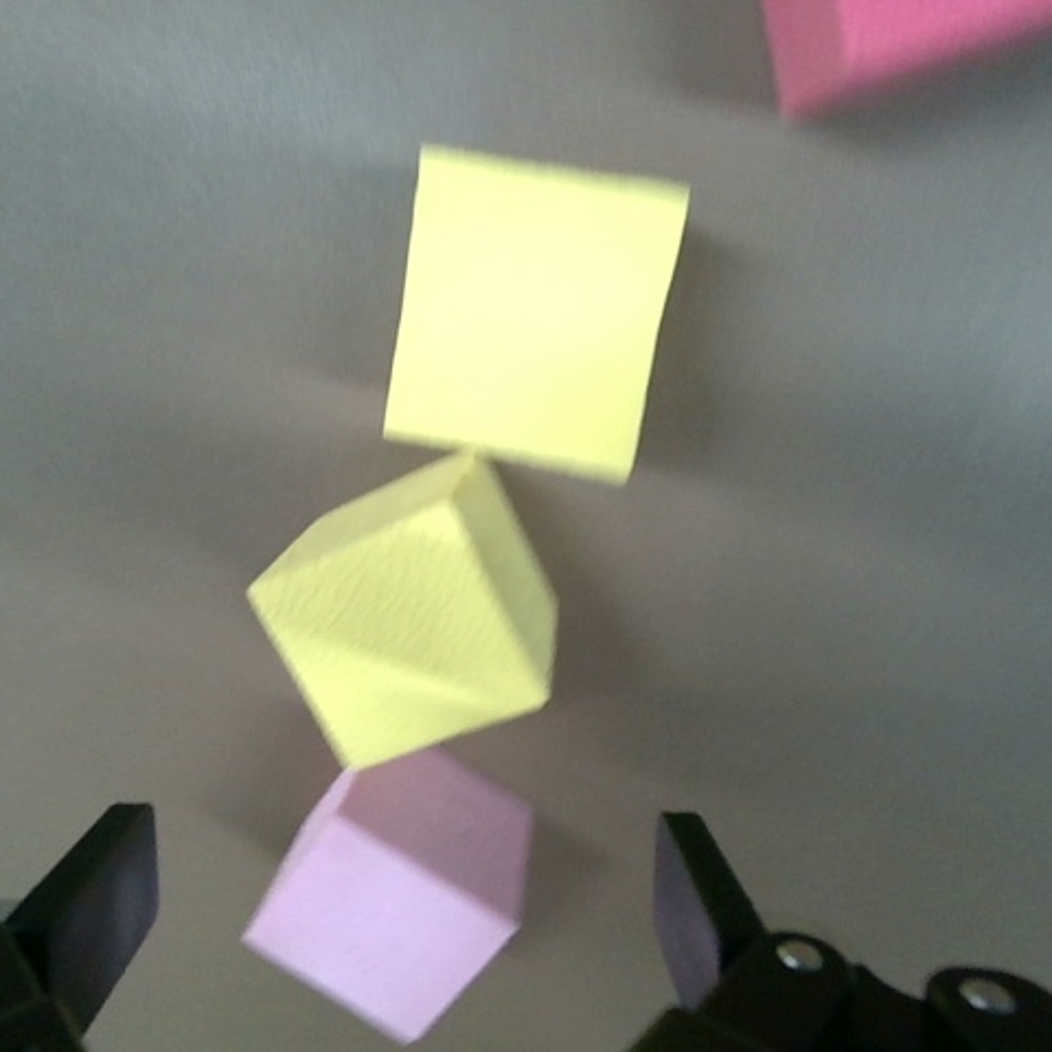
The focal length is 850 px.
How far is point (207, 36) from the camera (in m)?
0.24
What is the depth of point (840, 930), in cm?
29.7
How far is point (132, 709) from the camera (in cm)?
31.4
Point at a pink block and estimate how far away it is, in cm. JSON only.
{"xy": [393, 899], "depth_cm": 24.9}
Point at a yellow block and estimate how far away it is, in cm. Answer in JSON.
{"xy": [538, 272], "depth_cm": 18.9}
